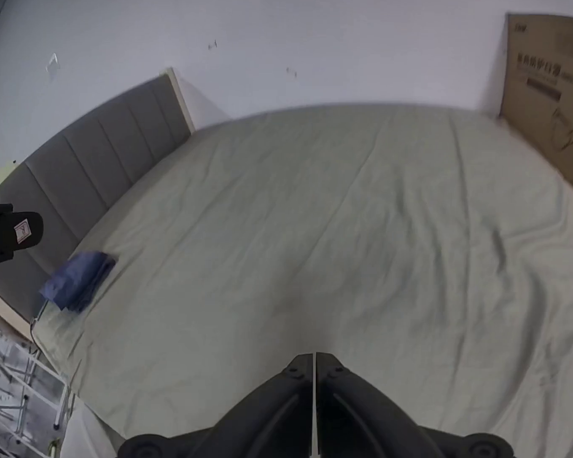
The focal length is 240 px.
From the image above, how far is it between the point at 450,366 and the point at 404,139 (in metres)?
0.565

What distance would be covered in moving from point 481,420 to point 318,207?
38.8cm

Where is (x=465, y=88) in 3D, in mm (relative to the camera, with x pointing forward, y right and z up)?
(716, 724, 634)

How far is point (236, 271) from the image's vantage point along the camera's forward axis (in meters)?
0.351

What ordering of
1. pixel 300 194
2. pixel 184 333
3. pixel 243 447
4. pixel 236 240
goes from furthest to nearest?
pixel 300 194 → pixel 236 240 → pixel 184 333 → pixel 243 447

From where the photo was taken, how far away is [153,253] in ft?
1.456

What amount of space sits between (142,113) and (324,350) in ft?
3.651

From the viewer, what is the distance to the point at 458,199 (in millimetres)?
355

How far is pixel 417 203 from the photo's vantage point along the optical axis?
36.9cm

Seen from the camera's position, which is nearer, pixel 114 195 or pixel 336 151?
pixel 336 151

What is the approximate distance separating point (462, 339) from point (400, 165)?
1.254 feet

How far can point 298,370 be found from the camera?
0.081m

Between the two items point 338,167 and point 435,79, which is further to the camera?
point 435,79

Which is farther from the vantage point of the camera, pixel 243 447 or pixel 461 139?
pixel 461 139

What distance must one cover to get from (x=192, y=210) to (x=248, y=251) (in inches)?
8.72

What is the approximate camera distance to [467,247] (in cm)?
27.8

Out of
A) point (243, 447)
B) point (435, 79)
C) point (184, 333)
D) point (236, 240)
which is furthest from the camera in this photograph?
point (435, 79)

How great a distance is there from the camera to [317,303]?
0.280 metres

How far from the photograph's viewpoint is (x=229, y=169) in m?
0.631

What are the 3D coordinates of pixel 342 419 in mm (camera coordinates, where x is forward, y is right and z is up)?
(56, 16, -58)

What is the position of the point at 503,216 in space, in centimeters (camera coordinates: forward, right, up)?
(30.1, 37.2, 3.6)

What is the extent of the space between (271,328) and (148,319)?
209mm

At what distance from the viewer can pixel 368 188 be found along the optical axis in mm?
427
